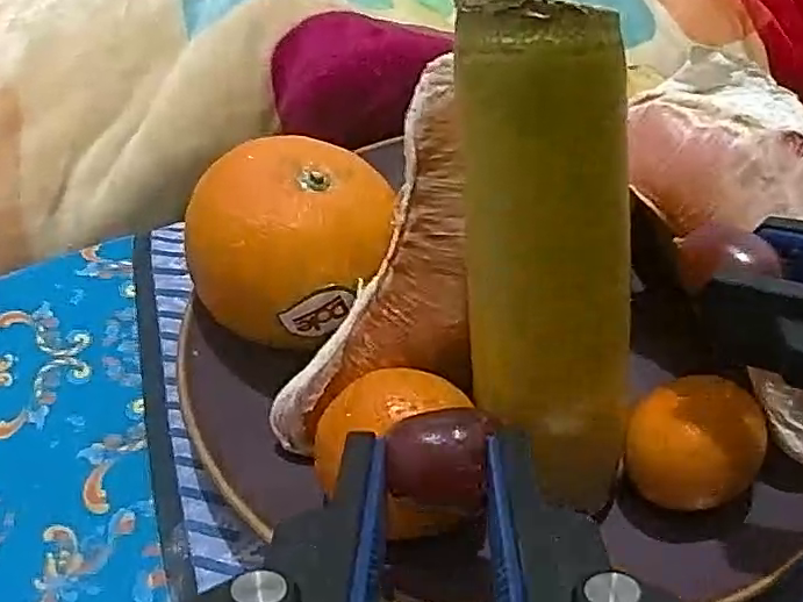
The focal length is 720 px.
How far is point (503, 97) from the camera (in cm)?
12.0
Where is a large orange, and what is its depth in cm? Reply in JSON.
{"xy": [287, 219], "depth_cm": 17.4}
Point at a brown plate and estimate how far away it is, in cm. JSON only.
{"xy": [714, 559], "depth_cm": 14.1}
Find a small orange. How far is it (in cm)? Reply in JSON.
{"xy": [694, 434], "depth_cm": 14.6}
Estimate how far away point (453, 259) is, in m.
0.16
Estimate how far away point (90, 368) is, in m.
0.20
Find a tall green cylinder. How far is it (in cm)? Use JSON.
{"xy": [539, 71], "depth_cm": 11.7}
